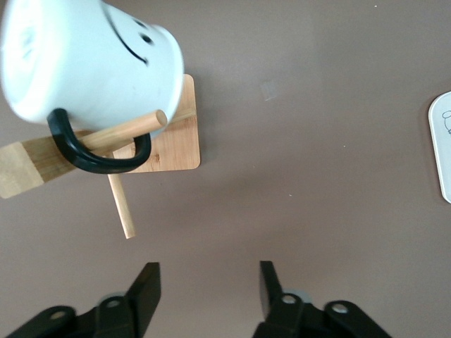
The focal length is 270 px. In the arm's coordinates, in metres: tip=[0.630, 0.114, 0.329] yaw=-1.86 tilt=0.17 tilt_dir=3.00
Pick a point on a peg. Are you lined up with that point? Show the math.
Peg: at (120, 134)
Spot straight below the gripper: (216, 159)
Offset right in the picture ≈ -0.048 m
Offset up in the picture ≈ 0.084 m
Picture right, in the arm's axes = (cos(yaw), sin(yaw)) = (cos(-1.86), sin(-1.86)) = (-0.285, -0.958)
Picture up, in the arm's axes = (-sin(yaw), cos(yaw)) = (0.958, -0.285)
Move = offset right × picture right + offset up × picture up = -0.048 × (-0.285, -0.958) + 0.084 × (0.958, -0.285) = (0.094, 0.022) m
Target = tip + move = (0.630, 0.114) + (0.094, 0.022) = (0.724, 0.136) m
Distance to move = √(0.094² + 0.022²) = 0.097 m
Lined up (within 0.02 m)? 0.097 ≥ 0.02, so no
